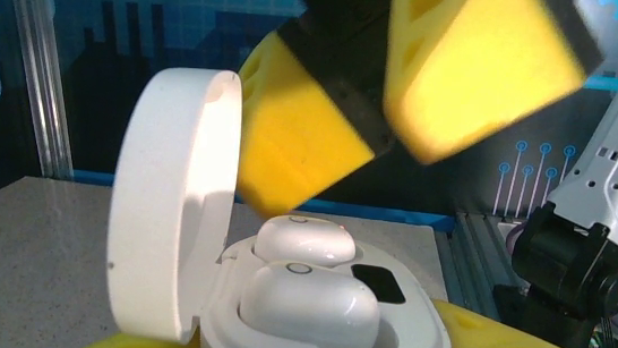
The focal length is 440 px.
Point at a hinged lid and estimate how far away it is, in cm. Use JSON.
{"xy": [173, 193], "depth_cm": 5.2}
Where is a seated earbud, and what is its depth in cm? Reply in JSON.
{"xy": [324, 308], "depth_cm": 6.2}
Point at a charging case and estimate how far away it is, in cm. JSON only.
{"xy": [173, 281], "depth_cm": 5.4}
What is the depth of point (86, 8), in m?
0.713
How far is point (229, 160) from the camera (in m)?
0.092
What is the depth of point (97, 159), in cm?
81.4
